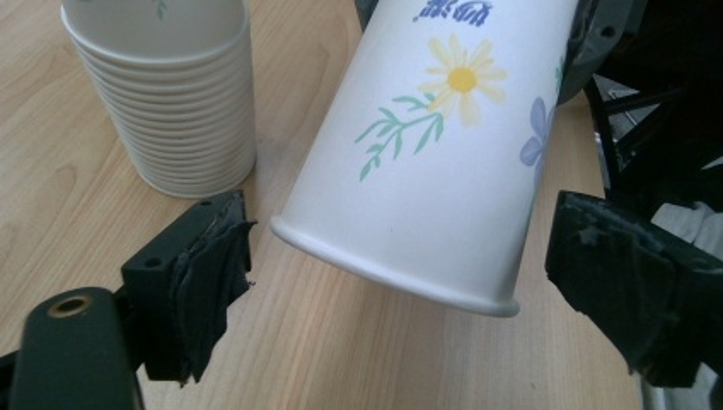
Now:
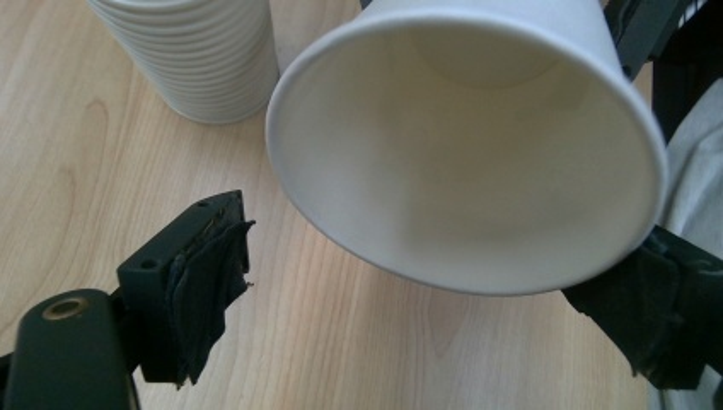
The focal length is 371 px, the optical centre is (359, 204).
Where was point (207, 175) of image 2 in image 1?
hidden
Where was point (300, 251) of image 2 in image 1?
[248, 336]
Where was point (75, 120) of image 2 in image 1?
[41, 181]
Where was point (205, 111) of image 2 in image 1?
[175, 183]
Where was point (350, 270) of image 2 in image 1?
[301, 363]
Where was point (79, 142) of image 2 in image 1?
[36, 201]
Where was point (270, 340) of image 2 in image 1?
out of view
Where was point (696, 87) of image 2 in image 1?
[643, 212]
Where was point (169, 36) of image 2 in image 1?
[152, 97]
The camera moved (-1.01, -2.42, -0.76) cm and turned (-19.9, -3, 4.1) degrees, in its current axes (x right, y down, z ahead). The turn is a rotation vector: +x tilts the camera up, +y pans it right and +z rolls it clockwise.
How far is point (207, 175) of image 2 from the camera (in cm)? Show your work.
Same point in image 1: hidden, so can't triangulate
Depth ≈ 21.0 cm
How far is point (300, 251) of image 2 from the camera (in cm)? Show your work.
Same point in image 1: (248, 336)
Lens distortion: small
Corrected for the turn = (248, 336) rotated by (19.9, 3, -4.1) degrees = (280, 207)
Parallax in y = 207 - 251 = -44 px
Pixels from centre = 207 - 204 = 3 px
Depth = (focal length × move down - pixels from centre × move ahead) / parallax = (371 × (-2.42) - 3 × (-0.76)) / (-44) = (-897.82 - (-2.28)) / (-44) = -895.54 / (-44) = 20.4 cm
